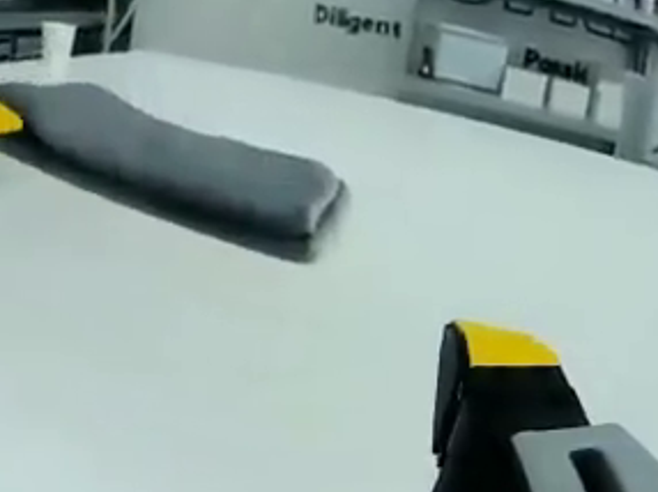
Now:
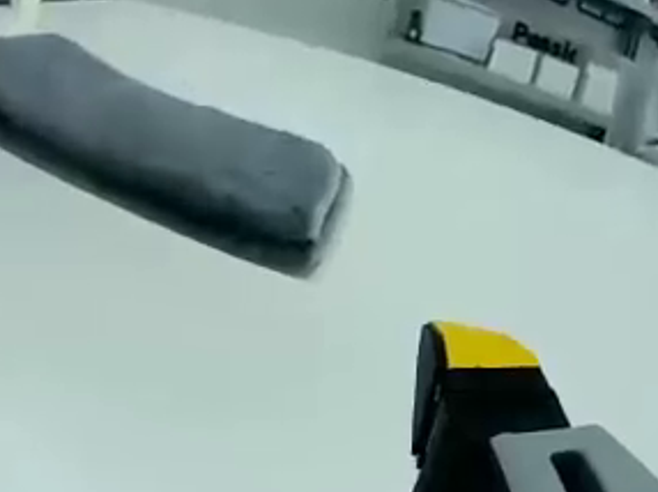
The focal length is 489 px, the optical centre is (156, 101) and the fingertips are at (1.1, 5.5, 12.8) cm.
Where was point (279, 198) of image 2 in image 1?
[284, 203]
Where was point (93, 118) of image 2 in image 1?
[124, 147]
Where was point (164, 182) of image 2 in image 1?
[186, 194]
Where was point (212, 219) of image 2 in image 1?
[227, 222]
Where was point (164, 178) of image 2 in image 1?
[186, 190]
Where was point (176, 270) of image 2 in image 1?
[197, 260]
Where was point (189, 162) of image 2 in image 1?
[207, 179]
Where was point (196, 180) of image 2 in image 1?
[213, 193]
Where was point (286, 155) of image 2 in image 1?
[290, 171]
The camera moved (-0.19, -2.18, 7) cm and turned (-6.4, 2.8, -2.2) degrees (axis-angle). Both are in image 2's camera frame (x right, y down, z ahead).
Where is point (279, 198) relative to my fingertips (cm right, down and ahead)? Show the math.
In image 1: (284, 203)
Lens distortion: small
Corrected for the turn = (284, 203) rotated by (6.4, -2.8, 2.2) degrees = (254, 150)
Parallax in y = 150 − 198 = -48 px
Pixels from centre = 150 − 101 = 49 px
Depth = (focal length × move down − pixels from centre × move ahead) ÷ parallax = (489 × (-2.18) − 49 × 7) ÷ (-48) = (-1066.02 − 343) ÷ (-48) = -1409.02 ÷ (-48) = 29.4 cm
Right of the camera ≈ 7.6 cm
Down from the camera ≈ 6.1 cm
Offset = (right, down, depth) − fingertips = (7.6, 6.1, 29.4) − (1.1, 5.5, 12.8) = (6.5, 0.6, 16.6) cm
Between the fingers? no
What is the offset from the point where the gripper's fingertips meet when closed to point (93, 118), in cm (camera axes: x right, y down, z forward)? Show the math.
In image 1: (124, 147)
Lens distortion: small
Corrected for the turn = (124, 147) rotated by (6.4, -2.8, 2.2) degrees = (99, 91)
Parallax in y = 91 − 118 = -27 px
Pixels from centre = 91 − 101 = -10 px
Depth = (focal length × move down − pixels from centre × move ahead) ÷ parallax = (489 × (-2.18) − (-10) × 7) ÷ (-27) = (-1066.02 − (-70)) ÷ (-27) = -996.02 ÷ (-27) = 36.9 cm
Right of the camera = (x − centre x) × depth ÷ focal length = (93 − 156) × 36.9 ÷ 489 = -4.8 cm
Down from the camera = (y − centre y) × depth ÷ focal length = (118 − 101) × 36.9 ÷ 489 = 1.3 cm
Offset = (right, down, depth) − fingertips = (-4.8, 1.3, 36.9) − (1.1, 5.5, 12.8) = (-5.9, -4.2, 24.1) cm
Between the fingers? no
